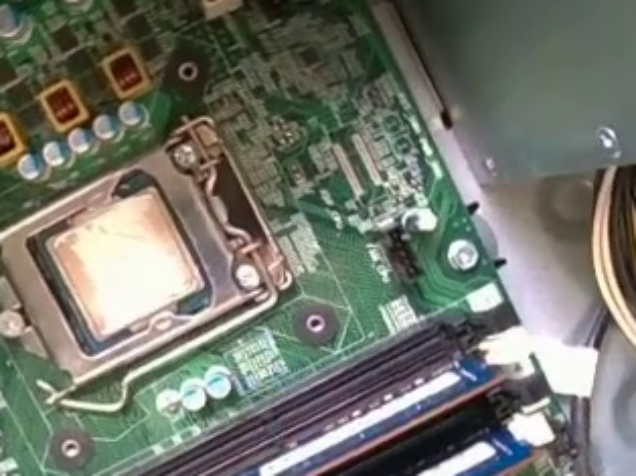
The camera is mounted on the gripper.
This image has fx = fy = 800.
Estimate the processor socket at 144,264's real width, not how big it looks in the image.
(a) 2.0 inches
(b) 3.1 inches

(a) 2.0 inches

Depth reading at the processor socket at 144,264?
(a) 14.1 inches
(b) 4.9 inches
(c) 23.9 inches
(d) 8.3 inches

(d) 8.3 inches

length the processor socket at 144,264 please
(a) 28.9 inches
(b) 6.3 inches
(c) 2.9 inches
(d) 13.5 inches

(c) 2.9 inches

